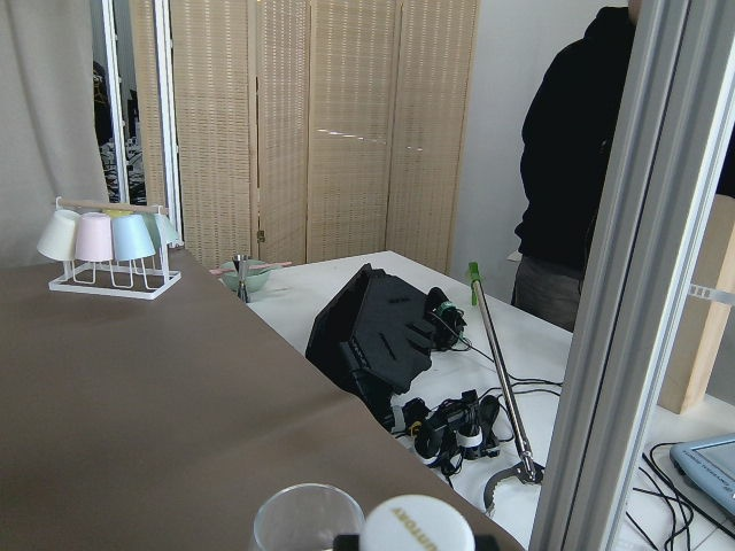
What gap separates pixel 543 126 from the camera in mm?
1274

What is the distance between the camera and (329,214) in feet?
7.64

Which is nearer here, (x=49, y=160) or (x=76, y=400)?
(x=76, y=400)

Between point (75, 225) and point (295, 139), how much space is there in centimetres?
118.0

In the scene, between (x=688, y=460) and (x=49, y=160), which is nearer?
(x=688, y=460)

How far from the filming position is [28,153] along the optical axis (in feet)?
5.45

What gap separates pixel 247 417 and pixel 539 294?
0.94 m

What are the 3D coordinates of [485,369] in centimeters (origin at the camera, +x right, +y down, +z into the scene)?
(23.6, 19.3, 107.7)

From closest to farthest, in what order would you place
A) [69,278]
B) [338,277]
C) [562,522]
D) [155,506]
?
[562,522] < [155,506] < [69,278] < [338,277]

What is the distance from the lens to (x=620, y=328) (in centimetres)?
39.0

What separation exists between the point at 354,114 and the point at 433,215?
2.127 ft

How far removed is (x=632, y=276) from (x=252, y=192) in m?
1.65

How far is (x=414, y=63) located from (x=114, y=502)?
7.009ft

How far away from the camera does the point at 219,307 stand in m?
1.06

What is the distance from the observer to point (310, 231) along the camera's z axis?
91.00 inches

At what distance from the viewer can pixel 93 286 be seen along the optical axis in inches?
43.78

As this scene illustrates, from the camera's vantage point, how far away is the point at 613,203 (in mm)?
380

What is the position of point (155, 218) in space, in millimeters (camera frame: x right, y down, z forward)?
(-447, -116, 1112)

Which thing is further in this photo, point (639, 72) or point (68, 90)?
point (68, 90)

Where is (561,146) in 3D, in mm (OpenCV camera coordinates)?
(449, -298, 1241)

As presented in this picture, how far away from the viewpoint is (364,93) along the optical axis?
2241mm

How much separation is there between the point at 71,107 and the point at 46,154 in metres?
0.17

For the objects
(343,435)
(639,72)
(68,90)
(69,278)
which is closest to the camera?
(639,72)
